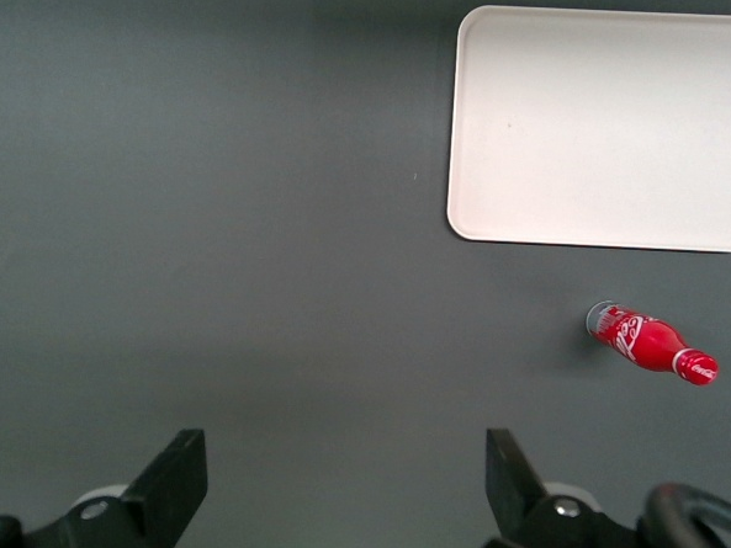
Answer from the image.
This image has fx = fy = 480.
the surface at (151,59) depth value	55.7 cm
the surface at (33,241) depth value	58.8 cm
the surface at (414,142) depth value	56.2 cm
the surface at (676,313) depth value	57.9 cm
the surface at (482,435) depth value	60.4 cm
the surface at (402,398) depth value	60.1 cm
